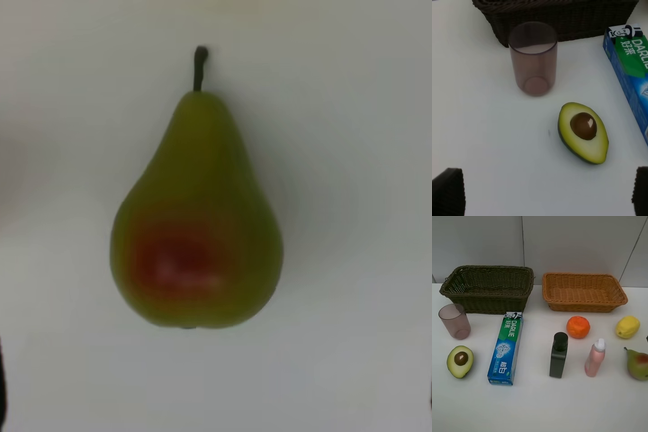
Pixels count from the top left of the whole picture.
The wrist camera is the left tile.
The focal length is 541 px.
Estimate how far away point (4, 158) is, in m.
0.27
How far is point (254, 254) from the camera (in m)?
0.20
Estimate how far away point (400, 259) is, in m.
0.26
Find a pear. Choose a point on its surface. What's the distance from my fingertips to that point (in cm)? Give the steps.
Where the fingertips would meet: pixel (225, 359), depth ~ 12.0 cm
Pear: pixel (195, 226), depth ~ 19.8 cm
Forward = object depth - fingertip depth = 19.8 - 12.0 = 7.8 cm
Right of the fingertips ~ -0.8 cm
Down from the fingertips ~ -2.8 cm
Distance = sqrt(forward**2 + right**2 + down**2) = sqrt(7.8**2 + (-0.8)**2 + (-2.8)**2) = 8.3 cm
